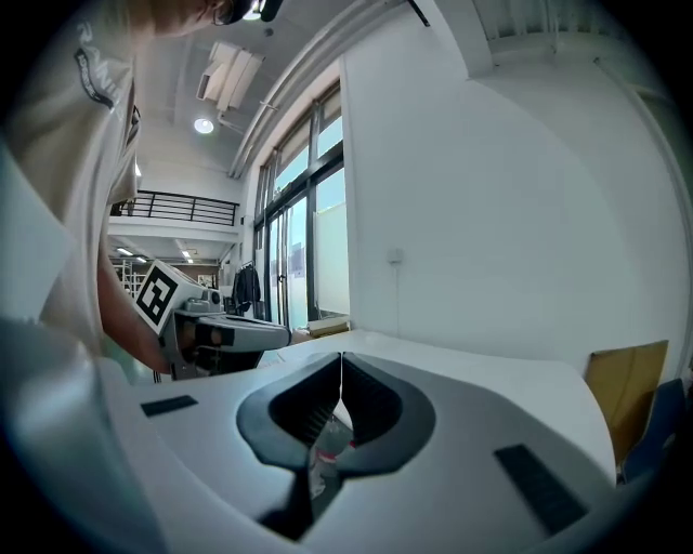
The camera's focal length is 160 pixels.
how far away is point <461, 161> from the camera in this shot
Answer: 0.654 metres
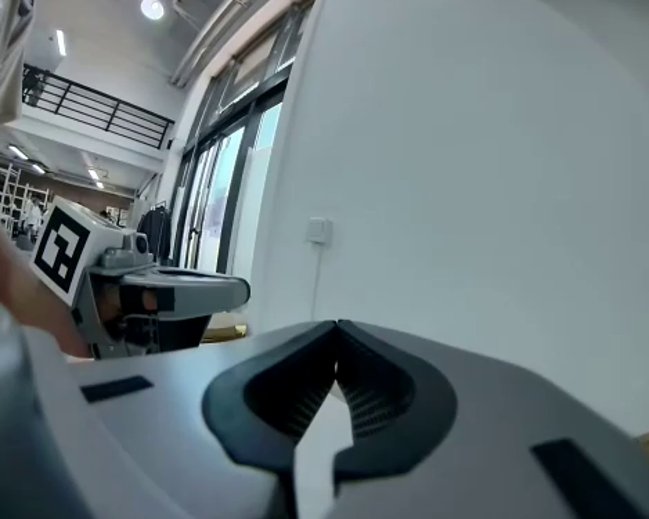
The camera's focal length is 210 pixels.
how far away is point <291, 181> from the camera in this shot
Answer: 0.832 metres
